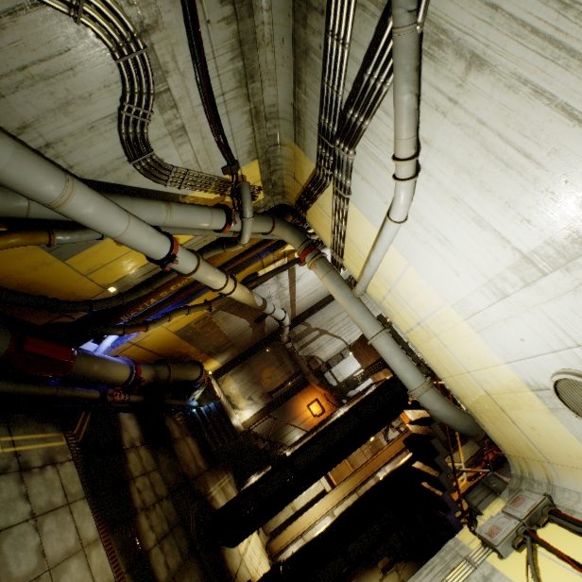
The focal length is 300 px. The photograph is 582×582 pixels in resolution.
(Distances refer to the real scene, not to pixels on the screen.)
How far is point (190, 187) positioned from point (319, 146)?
2.71 metres

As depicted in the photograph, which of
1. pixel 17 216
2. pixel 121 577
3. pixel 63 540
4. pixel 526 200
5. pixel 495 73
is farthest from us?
pixel 121 577

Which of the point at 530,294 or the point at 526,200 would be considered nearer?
the point at 526,200

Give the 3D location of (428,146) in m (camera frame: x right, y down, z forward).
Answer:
(1.64, -1.72, 3.63)

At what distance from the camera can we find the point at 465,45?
107 inches

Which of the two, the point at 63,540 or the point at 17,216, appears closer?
the point at 17,216

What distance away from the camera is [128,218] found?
15.0 feet

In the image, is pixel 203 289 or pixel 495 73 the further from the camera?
pixel 203 289

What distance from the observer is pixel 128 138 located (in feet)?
15.4

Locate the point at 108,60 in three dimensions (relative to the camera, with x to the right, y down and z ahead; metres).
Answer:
(-2.35, -2.96, 3.84)

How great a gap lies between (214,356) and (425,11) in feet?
51.4

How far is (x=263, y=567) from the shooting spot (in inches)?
453

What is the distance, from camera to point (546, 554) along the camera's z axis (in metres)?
4.16

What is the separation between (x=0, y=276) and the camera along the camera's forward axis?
208 inches

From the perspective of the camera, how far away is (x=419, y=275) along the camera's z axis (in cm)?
522

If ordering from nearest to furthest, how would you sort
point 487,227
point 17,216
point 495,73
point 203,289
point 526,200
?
point 495,73 < point 526,200 < point 487,227 < point 17,216 < point 203,289

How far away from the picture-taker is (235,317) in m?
13.5

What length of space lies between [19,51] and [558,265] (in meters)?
6.23

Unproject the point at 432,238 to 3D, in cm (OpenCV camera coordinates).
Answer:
(206, -77, 444)

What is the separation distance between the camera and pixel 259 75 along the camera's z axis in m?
5.20

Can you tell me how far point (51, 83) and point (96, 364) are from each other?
19.8ft

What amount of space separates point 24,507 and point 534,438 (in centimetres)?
808

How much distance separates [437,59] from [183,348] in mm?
12392
